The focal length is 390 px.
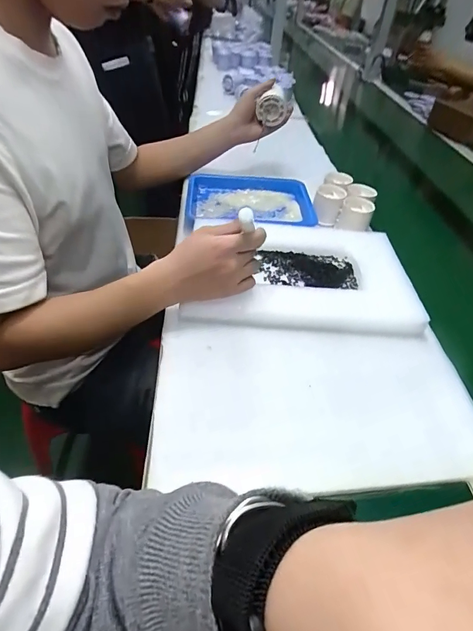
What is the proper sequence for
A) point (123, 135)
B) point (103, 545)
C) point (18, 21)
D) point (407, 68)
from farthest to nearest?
point (407, 68) > point (123, 135) > point (18, 21) > point (103, 545)

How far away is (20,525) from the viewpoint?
193mm

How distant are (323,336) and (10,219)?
371 mm

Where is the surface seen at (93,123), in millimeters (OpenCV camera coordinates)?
(-219, -295, 591)

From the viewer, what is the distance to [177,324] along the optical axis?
46.5 centimetres

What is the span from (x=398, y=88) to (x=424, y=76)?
0.369 ft

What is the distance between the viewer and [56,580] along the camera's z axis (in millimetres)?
192

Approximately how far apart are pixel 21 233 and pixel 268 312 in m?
0.286

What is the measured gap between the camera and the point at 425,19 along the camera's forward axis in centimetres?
143.8

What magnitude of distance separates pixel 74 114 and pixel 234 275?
32.4cm

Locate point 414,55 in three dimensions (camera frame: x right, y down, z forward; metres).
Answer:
(0.718, -1.052, 1.557)

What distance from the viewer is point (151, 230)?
1.368 m

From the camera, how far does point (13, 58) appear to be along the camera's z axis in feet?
1.384

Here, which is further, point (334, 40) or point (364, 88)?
point (334, 40)

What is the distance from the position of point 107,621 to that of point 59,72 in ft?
1.700

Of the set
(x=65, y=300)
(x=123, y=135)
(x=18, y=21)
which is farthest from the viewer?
(x=123, y=135)

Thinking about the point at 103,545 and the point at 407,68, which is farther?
the point at 407,68

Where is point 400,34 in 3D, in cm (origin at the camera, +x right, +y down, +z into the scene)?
(61.5, -105.7, 144.8)

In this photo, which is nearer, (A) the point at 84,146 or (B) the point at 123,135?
(A) the point at 84,146

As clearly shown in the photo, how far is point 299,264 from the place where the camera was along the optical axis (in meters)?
0.556

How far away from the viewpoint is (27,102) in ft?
1.579

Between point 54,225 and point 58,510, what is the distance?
0.365 meters

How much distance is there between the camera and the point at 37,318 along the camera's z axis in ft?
1.405
